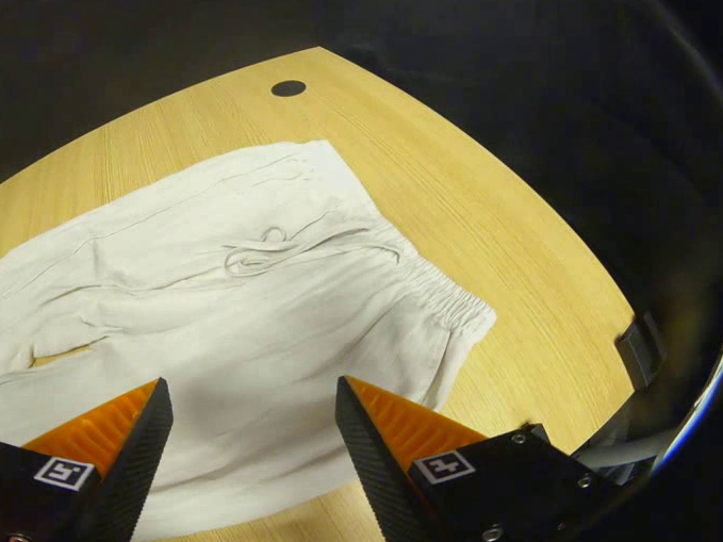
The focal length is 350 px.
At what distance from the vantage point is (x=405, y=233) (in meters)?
0.311

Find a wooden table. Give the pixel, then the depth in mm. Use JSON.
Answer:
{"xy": [519, 275], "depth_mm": 297}

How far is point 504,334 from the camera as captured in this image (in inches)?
10.51

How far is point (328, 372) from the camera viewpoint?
0.223 meters

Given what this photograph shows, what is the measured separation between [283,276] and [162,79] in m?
0.447

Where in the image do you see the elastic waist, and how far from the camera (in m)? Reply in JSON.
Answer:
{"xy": [450, 307], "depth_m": 0.245}

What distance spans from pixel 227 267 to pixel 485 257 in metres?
0.231

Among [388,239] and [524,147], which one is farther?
[524,147]

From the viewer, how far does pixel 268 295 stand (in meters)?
0.253

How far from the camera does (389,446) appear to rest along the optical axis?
0.100 meters

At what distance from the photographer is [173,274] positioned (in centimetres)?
26.0

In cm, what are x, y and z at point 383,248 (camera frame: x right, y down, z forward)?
(1.9, -2.1, 28.4)

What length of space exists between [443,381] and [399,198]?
20.2cm

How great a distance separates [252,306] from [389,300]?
103 millimetres

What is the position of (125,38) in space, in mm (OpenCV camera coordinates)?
(-294, -373, 277)

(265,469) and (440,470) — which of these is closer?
(440,470)

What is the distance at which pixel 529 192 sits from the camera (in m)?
0.354

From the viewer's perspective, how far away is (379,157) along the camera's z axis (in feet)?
1.193

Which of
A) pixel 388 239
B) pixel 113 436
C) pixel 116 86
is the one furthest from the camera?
pixel 116 86
